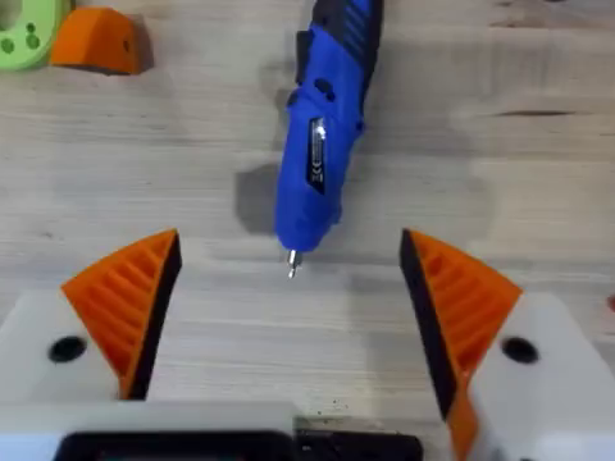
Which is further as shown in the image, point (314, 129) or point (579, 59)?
point (579, 59)

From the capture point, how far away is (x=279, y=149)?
0.354 meters

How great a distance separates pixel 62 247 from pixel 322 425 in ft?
0.885

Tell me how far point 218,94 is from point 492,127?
0.670 feet

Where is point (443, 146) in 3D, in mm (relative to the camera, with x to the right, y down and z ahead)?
(102, -63, 354)

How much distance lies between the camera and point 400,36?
13.14 inches

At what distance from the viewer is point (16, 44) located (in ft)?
1.030

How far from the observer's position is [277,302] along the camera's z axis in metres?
0.388

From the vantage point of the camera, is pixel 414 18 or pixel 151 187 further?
pixel 151 187

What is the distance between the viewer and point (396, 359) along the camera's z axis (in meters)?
0.401

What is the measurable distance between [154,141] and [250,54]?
3.85 inches

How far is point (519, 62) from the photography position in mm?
338

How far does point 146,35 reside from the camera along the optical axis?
0.332 m

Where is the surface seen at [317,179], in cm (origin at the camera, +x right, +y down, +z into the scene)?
(0.6, -3.4, 31.6)

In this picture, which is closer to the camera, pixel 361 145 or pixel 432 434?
pixel 361 145

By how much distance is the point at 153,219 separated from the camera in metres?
0.369

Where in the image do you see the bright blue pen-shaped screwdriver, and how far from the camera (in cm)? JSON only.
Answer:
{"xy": [319, 141], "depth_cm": 31.1}

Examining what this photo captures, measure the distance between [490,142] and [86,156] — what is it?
30.7 cm
